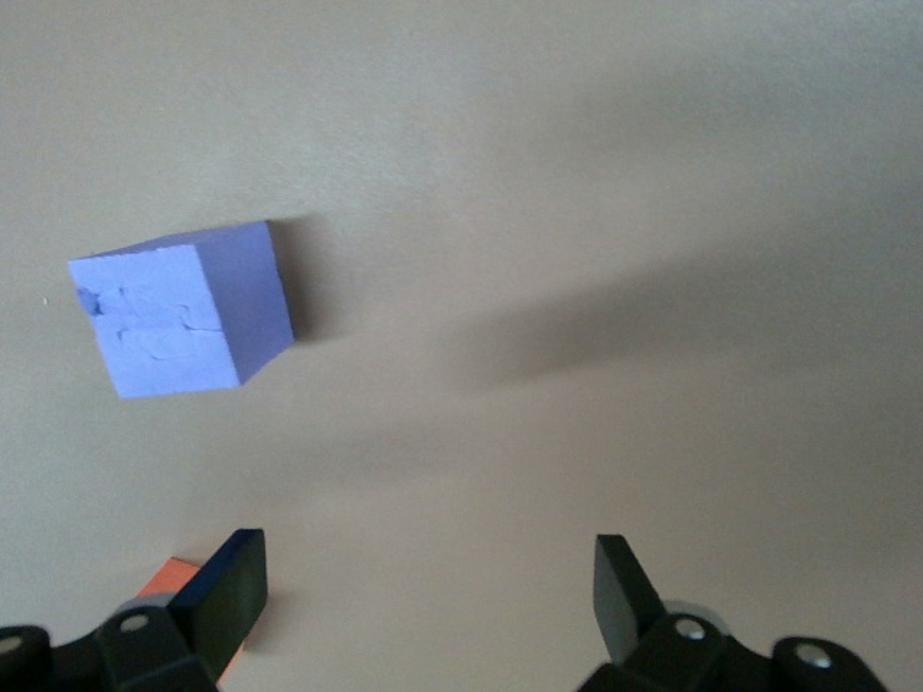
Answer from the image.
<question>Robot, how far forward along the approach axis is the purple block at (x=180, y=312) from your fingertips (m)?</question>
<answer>~0.068 m</answer>
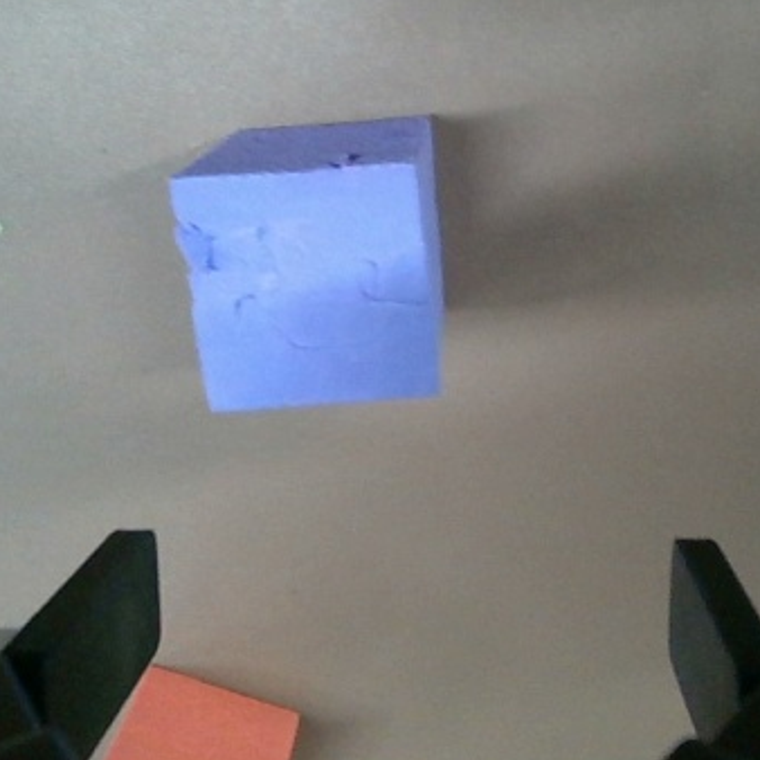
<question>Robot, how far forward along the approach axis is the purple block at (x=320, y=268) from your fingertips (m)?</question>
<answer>~0.051 m</answer>
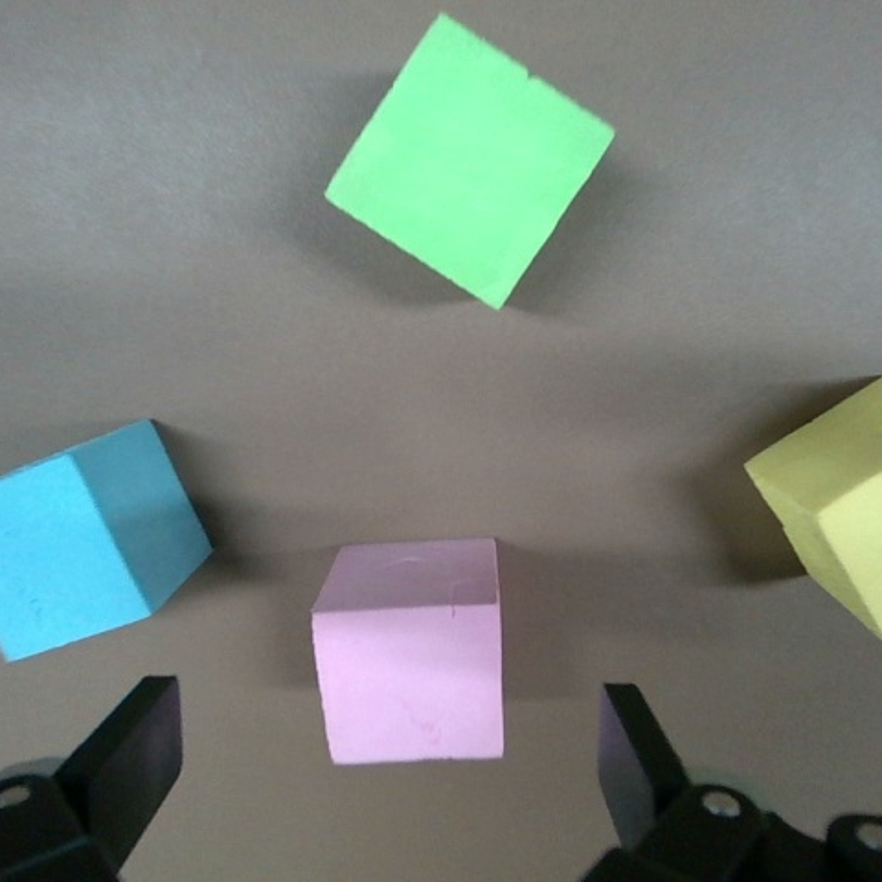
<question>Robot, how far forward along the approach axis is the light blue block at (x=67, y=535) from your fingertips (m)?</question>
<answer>~0.073 m</answer>
